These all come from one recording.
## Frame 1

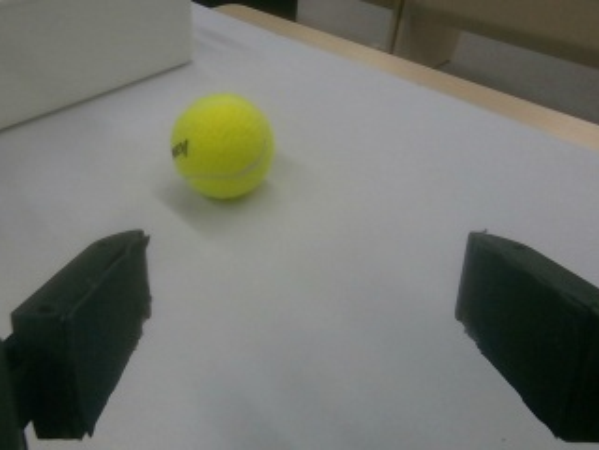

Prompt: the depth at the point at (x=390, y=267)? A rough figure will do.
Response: 249 mm

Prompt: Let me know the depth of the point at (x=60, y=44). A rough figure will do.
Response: 320 mm

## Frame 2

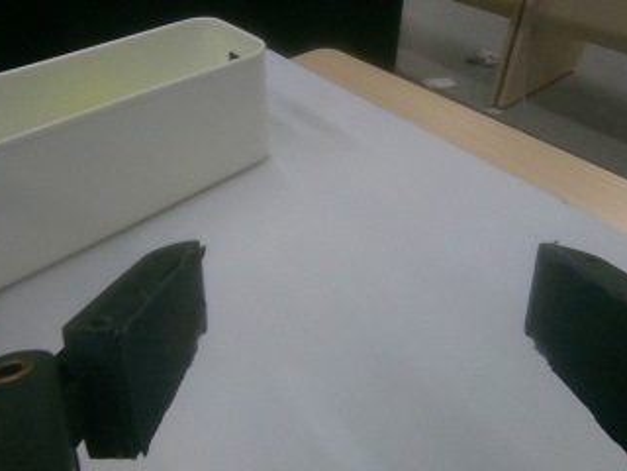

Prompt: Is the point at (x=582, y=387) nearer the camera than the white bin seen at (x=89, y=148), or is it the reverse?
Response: the point at (x=582, y=387)

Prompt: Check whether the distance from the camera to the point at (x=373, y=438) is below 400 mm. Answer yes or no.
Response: yes

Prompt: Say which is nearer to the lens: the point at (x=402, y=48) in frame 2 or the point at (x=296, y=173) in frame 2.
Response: the point at (x=296, y=173) in frame 2

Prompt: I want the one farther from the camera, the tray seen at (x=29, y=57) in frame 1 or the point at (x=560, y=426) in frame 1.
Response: the tray seen at (x=29, y=57) in frame 1

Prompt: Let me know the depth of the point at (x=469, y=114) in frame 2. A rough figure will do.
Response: 457 mm

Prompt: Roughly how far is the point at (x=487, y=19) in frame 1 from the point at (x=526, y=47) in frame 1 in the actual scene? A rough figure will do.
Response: 167 mm

